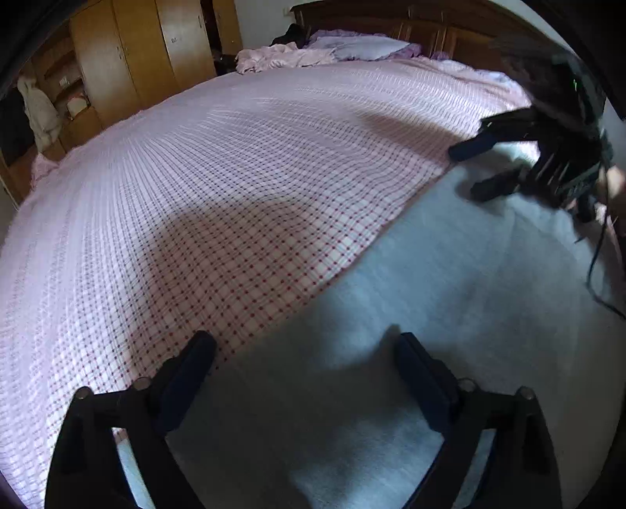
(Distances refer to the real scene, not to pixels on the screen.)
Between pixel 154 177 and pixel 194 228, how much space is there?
132 mm

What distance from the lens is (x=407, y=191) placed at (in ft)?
0.54

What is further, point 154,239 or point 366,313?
point 154,239

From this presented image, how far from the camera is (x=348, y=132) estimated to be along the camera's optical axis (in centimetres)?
23.2

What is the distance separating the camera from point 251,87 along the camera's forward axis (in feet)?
1.57

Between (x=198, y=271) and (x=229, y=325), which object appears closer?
(x=229, y=325)

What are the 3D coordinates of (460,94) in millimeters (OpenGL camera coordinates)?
(406, 449, -395)

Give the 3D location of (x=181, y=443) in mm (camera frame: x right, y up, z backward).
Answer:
(-53, -77, -75)

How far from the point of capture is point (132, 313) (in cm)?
11.9

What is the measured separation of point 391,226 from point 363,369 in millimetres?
89

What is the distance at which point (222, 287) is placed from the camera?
0.13 m

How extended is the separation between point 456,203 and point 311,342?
14.8 cm

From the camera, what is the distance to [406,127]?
242mm

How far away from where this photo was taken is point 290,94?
368mm

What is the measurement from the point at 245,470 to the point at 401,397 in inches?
2.82

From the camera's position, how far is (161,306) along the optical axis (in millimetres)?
122

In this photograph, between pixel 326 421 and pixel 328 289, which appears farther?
pixel 328 289

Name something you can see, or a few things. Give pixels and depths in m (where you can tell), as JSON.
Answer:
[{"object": "crumpled pink sheet", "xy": [313, 53]}, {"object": "pants", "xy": [450, 274], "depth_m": 0.118}]
